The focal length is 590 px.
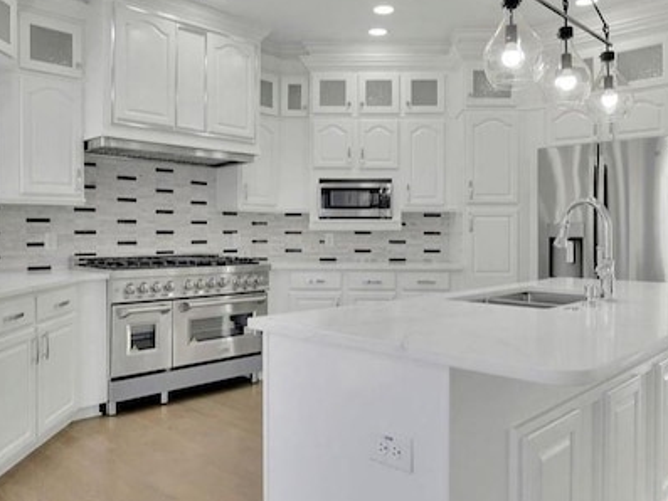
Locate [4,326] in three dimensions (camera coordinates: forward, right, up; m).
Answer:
(2.67, -1.49, -0.35)

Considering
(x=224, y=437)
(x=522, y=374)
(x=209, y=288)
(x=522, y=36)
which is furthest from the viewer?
(x=209, y=288)

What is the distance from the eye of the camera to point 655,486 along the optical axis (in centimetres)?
215

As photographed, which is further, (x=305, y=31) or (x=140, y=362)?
(x=305, y=31)

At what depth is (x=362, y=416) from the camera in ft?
4.93

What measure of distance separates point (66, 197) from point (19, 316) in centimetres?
114

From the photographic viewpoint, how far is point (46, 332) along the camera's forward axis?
3.09 m

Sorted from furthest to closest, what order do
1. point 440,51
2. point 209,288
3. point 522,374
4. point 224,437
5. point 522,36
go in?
point 440,51 → point 209,288 → point 224,437 → point 522,36 → point 522,374

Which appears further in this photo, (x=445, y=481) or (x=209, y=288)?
(x=209, y=288)

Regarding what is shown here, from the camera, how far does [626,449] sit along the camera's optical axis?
76.1 inches

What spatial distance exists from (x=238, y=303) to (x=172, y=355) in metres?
0.61

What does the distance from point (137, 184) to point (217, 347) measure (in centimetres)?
137

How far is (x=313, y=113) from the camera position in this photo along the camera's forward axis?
4971mm

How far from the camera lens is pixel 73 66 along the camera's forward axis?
3763mm

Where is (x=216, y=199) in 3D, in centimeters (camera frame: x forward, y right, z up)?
(493, -99, 43)

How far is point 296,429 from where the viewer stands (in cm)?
168

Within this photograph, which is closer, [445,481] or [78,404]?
[445,481]

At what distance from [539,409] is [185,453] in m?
2.09

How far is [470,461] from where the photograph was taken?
1353 mm

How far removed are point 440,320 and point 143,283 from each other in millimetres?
2499

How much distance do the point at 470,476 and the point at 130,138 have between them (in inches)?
126

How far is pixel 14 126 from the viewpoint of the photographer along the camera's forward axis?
139 inches

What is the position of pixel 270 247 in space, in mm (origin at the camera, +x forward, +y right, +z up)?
(5231, -569, 21)
